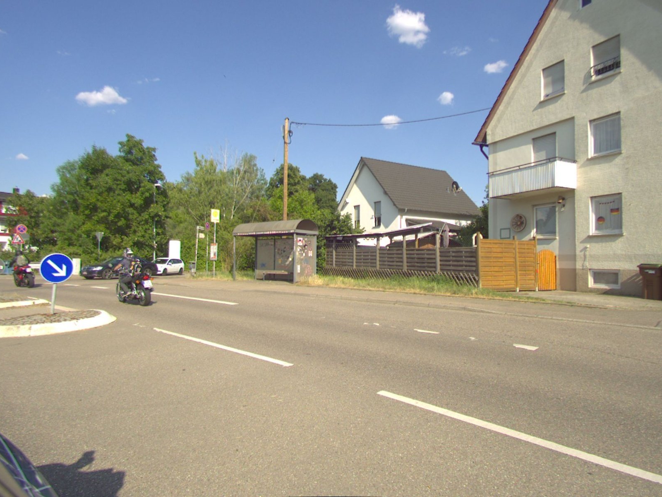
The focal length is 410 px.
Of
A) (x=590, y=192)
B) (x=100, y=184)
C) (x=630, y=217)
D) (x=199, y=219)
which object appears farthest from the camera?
(x=199, y=219)

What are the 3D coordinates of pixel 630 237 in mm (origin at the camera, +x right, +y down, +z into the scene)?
(9801, -362, 13375)

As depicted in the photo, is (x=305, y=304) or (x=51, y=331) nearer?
(x=51, y=331)

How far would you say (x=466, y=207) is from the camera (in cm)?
3830

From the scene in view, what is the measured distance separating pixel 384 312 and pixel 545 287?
8334mm

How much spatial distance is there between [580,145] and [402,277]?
26.6 feet

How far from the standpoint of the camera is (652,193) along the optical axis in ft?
42.0

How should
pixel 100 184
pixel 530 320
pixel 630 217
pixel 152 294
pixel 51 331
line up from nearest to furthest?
pixel 51 331, pixel 530 320, pixel 152 294, pixel 630 217, pixel 100 184

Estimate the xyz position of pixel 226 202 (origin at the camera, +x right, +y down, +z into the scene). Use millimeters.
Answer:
(-15133, -6401, 59849)

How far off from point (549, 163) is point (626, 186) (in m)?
3.19

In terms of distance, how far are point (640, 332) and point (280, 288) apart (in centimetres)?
1194

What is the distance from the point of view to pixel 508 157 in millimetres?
17962

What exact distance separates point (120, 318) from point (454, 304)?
27.8ft

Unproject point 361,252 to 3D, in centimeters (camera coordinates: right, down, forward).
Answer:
(149, 21, 2004)

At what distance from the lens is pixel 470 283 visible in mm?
14264

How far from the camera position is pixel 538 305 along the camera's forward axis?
10.9 meters

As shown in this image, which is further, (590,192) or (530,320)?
(590,192)

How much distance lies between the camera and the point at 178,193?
165ft

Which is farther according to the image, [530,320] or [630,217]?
[630,217]

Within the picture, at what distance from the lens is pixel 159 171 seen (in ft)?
129

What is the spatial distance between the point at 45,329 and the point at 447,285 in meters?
11.7

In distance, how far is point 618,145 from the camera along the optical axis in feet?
45.5

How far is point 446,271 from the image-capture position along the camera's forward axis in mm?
15379
